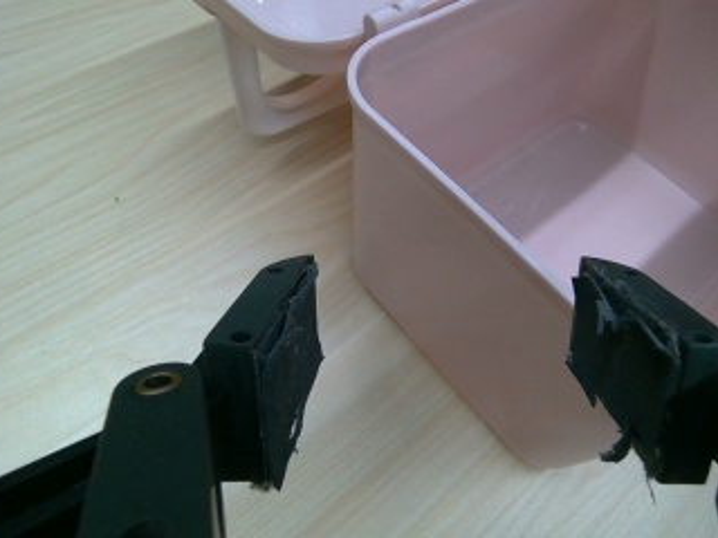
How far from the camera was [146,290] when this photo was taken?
10.16 inches

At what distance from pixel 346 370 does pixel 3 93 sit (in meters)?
0.279

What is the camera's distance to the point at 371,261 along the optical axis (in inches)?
8.88

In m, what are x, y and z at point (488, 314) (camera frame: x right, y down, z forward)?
(0.044, 0.016, 0.161)

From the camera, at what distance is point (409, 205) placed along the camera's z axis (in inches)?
6.36

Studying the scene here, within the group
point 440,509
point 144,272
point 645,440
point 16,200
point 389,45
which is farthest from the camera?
point 16,200

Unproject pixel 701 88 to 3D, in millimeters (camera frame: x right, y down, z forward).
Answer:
(192, -102, 255)

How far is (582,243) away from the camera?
10.88 inches

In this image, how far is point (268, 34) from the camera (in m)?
0.180

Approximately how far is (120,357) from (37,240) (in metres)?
0.085

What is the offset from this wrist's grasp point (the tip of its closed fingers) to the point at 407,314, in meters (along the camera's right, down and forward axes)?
(0.002, 0.014, 0.114)

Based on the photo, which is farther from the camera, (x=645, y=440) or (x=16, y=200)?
(x=16, y=200)

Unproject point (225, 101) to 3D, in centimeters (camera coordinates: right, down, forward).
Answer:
(-8.5, -10.8, 32.5)

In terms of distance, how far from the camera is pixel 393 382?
0.773 feet

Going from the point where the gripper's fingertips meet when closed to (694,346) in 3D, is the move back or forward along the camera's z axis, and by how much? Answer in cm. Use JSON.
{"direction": "back", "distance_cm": 4.8}

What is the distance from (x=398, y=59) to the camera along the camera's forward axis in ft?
0.575

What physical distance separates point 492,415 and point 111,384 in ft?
0.572

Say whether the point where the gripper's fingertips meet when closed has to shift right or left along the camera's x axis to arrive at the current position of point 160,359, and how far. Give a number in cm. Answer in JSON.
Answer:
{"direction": "left", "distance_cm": 11.4}

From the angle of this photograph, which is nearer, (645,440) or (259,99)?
(645,440)

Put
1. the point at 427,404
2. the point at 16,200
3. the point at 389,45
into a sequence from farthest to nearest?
1. the point at 16,200
2. the point at 427,404
3. the point at 389,45

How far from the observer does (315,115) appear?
30.6 centimetres

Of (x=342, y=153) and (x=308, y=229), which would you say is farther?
(x=342, y=153)

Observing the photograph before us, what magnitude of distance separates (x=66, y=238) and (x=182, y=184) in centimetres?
6.5

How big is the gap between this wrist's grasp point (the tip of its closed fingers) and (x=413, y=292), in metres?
0.092

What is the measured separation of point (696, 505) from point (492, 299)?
0.160m

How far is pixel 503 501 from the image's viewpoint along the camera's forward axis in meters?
0.210

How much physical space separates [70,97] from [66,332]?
16.3 centimetres
